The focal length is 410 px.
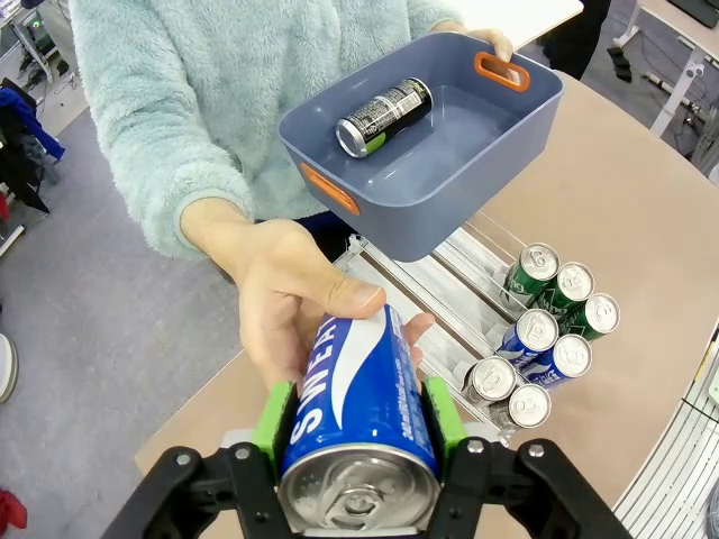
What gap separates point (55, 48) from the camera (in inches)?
111.23

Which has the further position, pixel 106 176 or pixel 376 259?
pixel 106 176

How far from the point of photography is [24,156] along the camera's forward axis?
164.1 cm

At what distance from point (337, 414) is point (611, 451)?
1.935ft

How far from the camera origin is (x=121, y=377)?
1.51 m

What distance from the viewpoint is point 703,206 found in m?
0.63

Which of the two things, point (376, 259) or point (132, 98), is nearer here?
point (132, 98)

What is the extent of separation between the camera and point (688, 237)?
610 millimetres

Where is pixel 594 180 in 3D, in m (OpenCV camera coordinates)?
(0.447, -0.177, 0.675)

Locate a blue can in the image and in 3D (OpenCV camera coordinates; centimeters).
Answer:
(360,386), at (0.0, 3.6, 12.6)

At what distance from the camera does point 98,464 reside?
53.19 inches

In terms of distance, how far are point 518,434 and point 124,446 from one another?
1576mm

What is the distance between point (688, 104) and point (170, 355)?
10.907ft

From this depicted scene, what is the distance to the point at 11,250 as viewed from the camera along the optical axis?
1.89 m

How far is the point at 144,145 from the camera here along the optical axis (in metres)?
0.33

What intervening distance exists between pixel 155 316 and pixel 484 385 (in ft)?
5.18

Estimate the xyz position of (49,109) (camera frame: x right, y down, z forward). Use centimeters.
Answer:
(-258.4, -135.4, 244.4)

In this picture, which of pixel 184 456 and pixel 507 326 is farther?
pixel 507 326
